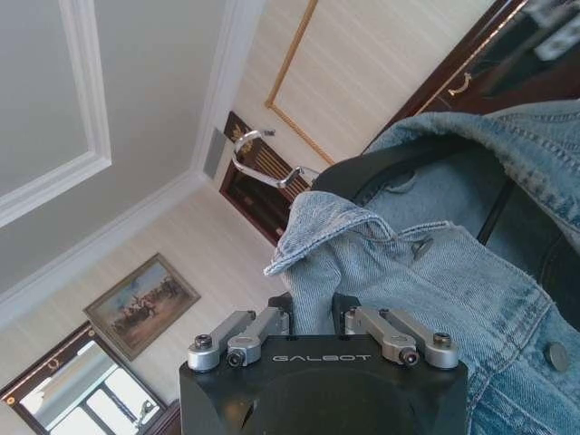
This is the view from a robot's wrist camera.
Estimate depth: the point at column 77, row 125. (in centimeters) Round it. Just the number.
233
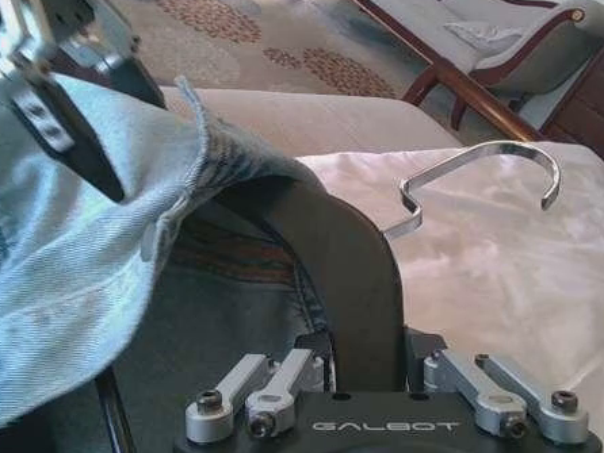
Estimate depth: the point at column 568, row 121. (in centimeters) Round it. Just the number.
276
